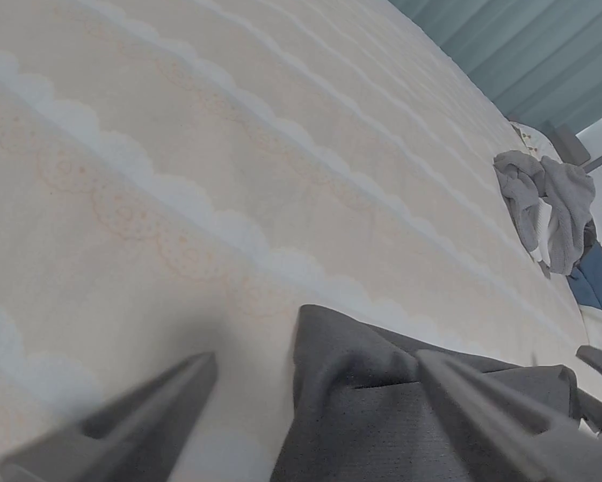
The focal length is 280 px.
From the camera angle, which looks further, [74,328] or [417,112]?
[417,112]

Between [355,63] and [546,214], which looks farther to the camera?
[546,214]

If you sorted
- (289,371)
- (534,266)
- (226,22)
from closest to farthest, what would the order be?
(289,371) < (226,22) < (534,266)

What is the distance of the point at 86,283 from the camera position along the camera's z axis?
7.6 centimetres

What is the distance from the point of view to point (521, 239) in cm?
31.2

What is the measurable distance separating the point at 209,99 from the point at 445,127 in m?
0.312

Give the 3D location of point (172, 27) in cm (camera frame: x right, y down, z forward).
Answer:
(-8.3, -13.2, 13.7)

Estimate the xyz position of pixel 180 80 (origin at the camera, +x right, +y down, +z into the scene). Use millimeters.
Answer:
(-64, -82, 125)

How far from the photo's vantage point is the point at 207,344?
90mm

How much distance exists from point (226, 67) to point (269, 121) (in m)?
0.047

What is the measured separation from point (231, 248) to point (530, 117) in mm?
1792

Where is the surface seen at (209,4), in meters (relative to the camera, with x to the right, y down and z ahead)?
(-0.074, -0.182, 0.167)

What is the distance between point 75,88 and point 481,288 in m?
0.288

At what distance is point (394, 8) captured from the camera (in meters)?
0.709

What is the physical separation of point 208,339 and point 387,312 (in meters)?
0.088

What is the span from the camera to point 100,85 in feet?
0.329

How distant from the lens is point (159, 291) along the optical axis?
89 mm

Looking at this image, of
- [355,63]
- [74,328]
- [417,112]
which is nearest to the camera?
[74,328]

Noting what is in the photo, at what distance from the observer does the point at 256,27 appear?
18.4cm

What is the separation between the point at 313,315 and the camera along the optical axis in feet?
0.371

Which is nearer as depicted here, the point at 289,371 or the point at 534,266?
the point at 289,371

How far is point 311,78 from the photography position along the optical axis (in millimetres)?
191

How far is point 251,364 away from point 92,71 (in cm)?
14.8
